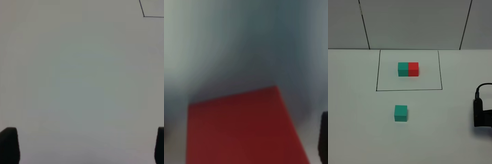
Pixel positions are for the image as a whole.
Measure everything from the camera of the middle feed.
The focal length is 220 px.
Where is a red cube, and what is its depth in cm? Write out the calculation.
Position in the image: (237, 128)
Edges: (187, 125), (293, 125)
Size in pixels = 293 - 187 = 106 px
Physical size ~ 4.7 cm
Depth = focal length * physical size / size in pixels = 220 * 4.7 / 106 = 9.8 cm
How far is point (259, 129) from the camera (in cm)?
9.4
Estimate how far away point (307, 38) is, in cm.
10.5
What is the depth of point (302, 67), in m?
0.113
